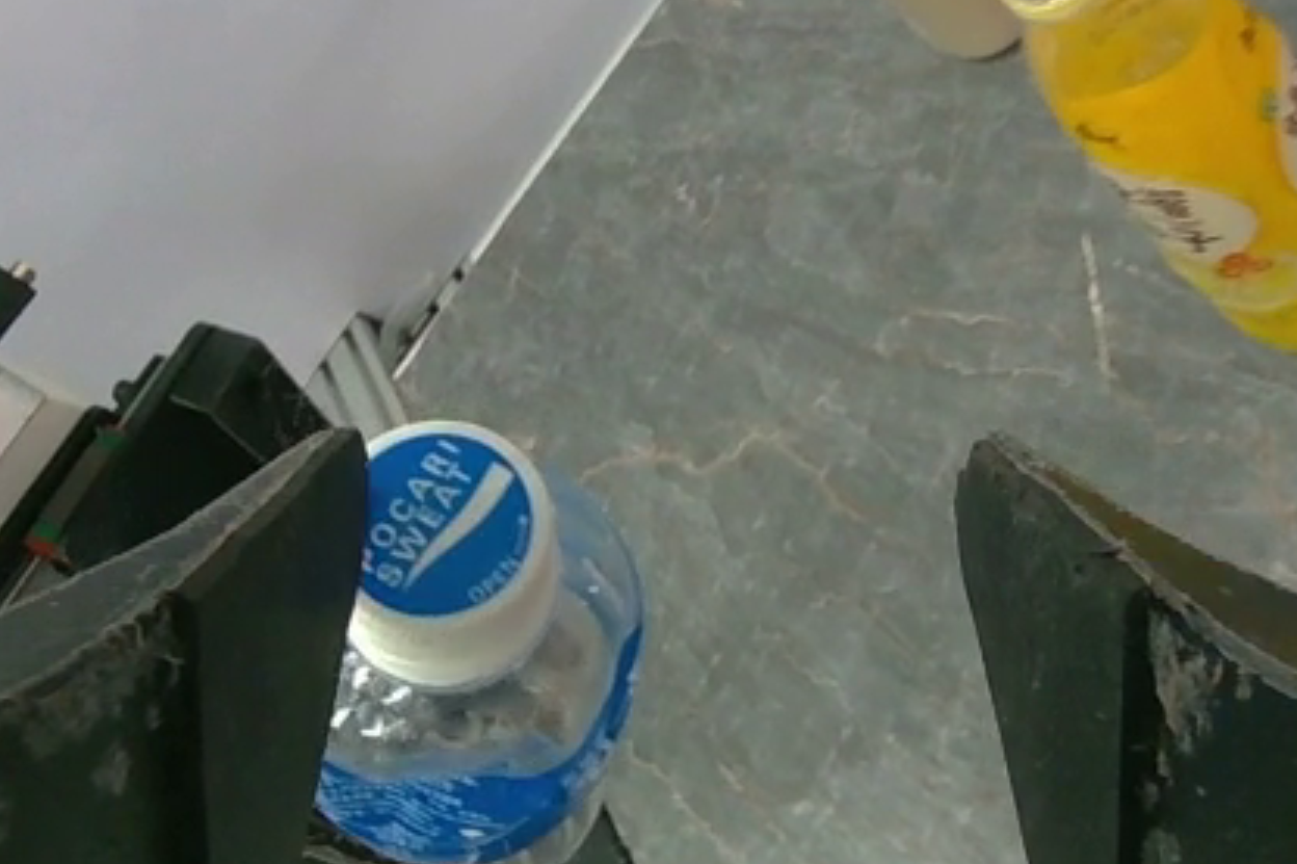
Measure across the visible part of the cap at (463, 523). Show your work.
Physical span ≈ 3.5 cm
Opposite edges: (445, 686), (474, 429)
Apparent span = √((474 - 445)² + (686 - 429)²) = 259 px
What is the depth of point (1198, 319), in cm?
45.0
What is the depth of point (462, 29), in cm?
78.2
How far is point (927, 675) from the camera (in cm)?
47.5
